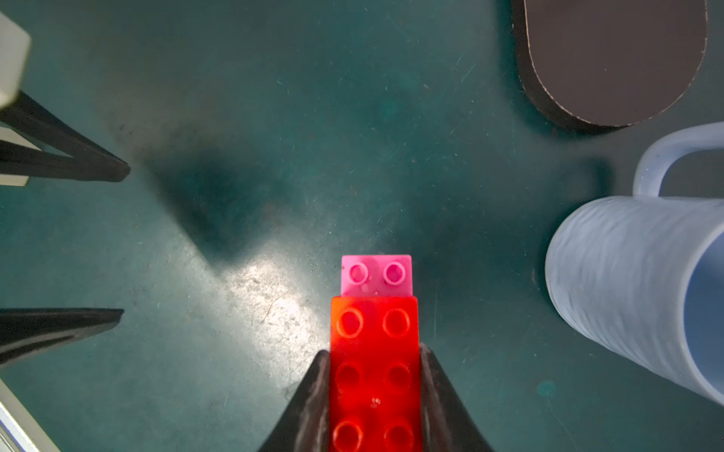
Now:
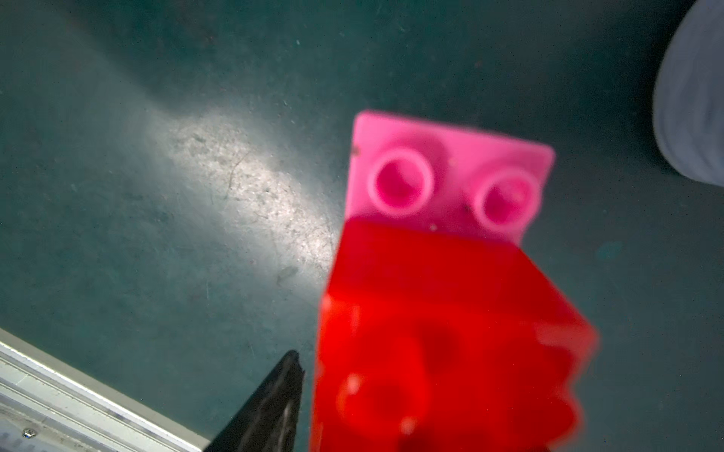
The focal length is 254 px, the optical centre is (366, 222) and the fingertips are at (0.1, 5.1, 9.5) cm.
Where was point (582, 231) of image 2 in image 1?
[522, 369]
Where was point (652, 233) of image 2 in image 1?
[574, 374]
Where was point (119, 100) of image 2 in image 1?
[205, 264]
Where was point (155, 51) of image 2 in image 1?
[245, 230]
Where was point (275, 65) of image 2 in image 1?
[315, 242]
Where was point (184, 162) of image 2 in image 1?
[241, 295]
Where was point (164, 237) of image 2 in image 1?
[207, 349]
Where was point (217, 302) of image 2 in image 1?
[231, 410]
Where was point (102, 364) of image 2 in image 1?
out of view
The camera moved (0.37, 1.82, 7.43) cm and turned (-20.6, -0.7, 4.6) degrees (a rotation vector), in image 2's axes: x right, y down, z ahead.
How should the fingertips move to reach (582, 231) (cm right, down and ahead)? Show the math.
Match in image 1: (522, 369)
Lens distortion: small
With the camera's turn undone = (522, 369) rotated by (20.6, 0.7, -4.6) degrees = (514, 254)
Parallax in x = 514 - 582 = -68 px
Pixels from centre = 514 - 366 = 148 px
Depth = (focal length * move right - pixels from centre * move ahead) / parallax = (254 * 0.37 - 148 * 7.43) / (-68) = (93.98 - 1099.64) / (-68) = -1005.66 / (-68) = 14.8 cm
Right of the camera = (x - centre x) * depth / focal length = (582 - 366) * 14.8 / 254 = 12.6 cm
Down from the camera = (y - centre y) * depth / focal length = (231 - 222) * 14.8 / 254 = 0.5 cm
Offset = (right, down, depth) - fingertips = (12.6, 0.5, 14.8) - (0.1, 5.1, 9.5) = (12.5, -4.6, 5.3) cm
Between the fingers? no
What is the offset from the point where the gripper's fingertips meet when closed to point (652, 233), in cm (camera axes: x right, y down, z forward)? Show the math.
Match in image 1: (574, 374)
Lens distortion: small
With the camera's turn undone = (574, 374) rotated by (20.6, 0.7, -4.6) degrees = (561, 254)
Parallax in x = 561 - 652 = -91 px
Pixels from centre = 561 - 366 = 195 px
Depth = (focal length * move right - pixels from centre * move ahead) / parallax = (254 * 0.37 - 195 * 7.43) / (-91) = (93.98 - 1448.85) / (-91) = -1354.87 / (-91) = 14.9 cm
Right of the camera = (x - centre x) * depth / focal length = (652 - 366) * 14.9 / 254 = 16.8 cm
Down from the camera = (y - centre y) * depth / focal length = (233 - 222) * 14.9 / 254 = 0.6 cm
Offset = (right, down, depth) - fingertips = (16.8, 0.6, 14.9) - (0.1, 5.1, 9.5) = (16.7, -4.5, 5.4) cm
Between the fingers? no
